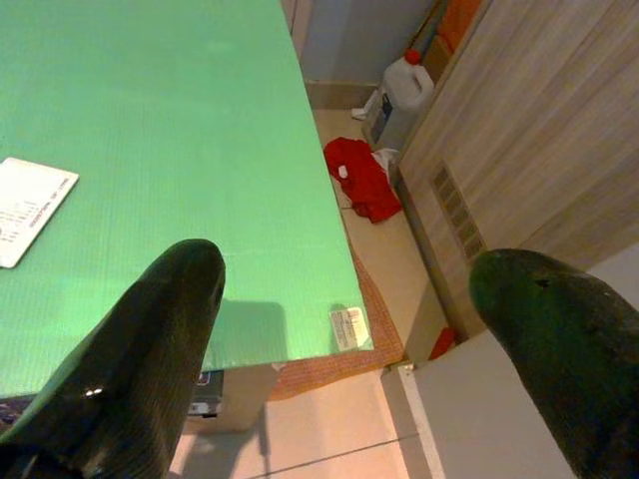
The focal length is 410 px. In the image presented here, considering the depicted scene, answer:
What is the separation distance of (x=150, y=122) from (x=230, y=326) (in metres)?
0.187

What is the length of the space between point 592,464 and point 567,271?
33 mm

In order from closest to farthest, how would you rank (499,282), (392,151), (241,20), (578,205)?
(499,282) < (241,20) < (578,205) < (392,151)

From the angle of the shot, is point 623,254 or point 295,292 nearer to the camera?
point 295,292

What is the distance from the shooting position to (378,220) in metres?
0.972

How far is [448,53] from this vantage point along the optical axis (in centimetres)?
89.8

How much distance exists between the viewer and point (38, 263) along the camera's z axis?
24.1 cm

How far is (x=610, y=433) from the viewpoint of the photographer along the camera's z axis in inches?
2.43

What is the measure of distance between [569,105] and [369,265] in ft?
1.632

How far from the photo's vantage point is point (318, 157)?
1.135 feet

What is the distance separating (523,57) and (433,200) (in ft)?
1.061

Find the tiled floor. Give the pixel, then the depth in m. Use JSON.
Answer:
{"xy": [329, 429], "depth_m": 0.753}

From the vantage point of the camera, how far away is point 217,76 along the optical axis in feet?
1.239

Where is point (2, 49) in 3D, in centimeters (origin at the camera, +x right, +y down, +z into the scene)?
(-26.4, -15.5, 33.5)

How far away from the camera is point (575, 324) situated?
6.9cm

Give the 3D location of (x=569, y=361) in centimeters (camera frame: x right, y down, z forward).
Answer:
(4.3, 2.2, 6.9)

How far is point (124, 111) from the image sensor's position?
12.85 inches
